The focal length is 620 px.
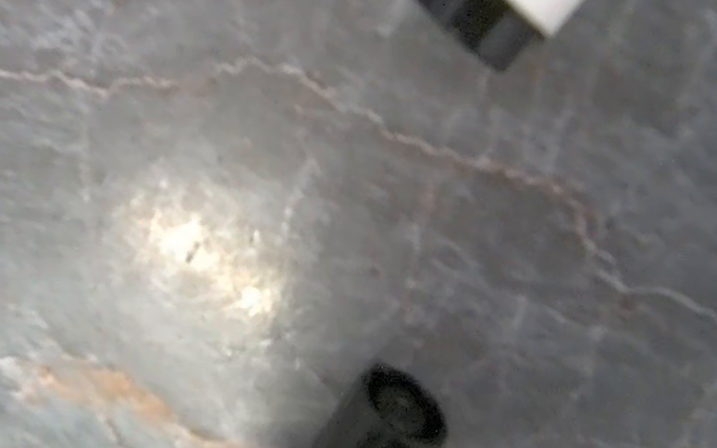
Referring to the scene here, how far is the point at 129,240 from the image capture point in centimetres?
8.3

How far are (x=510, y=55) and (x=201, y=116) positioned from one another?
0.120 feet

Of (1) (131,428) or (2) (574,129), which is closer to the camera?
(2) (574,129)

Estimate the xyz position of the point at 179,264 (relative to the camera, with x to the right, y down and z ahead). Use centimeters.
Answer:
(-2.4, 0.5, 8.3)

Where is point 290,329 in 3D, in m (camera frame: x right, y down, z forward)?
(-0.009, 0.013, 0.084)

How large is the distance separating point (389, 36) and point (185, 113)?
2.6 centimetres

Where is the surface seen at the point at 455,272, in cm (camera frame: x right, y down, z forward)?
(1.2, 0.6, 7.8)

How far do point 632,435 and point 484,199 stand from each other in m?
0.035

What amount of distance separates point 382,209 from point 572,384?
32 mm

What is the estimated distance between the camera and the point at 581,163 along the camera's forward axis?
0.072 m

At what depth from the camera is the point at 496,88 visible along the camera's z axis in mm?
70

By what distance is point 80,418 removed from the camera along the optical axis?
9.5 cm

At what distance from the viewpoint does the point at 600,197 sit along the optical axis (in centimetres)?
7.3

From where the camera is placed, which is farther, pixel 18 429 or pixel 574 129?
pixel 18 429

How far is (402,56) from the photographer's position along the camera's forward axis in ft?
0.230

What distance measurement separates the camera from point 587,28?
0.219ft

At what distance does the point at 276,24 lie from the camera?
71 mm

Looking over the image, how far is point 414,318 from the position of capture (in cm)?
8.1

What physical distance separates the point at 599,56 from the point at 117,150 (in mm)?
58

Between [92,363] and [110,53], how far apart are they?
0.043 meters
